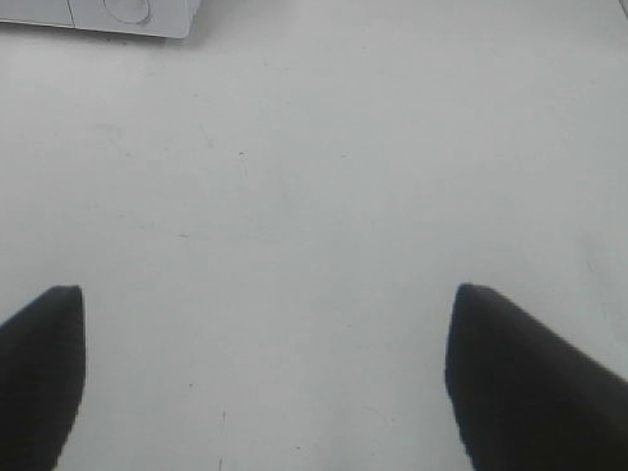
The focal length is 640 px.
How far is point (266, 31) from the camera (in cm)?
55.7
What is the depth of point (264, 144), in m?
0.474
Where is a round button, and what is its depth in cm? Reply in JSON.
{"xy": [125, 4], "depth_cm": 49.6}
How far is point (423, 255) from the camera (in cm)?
42.1
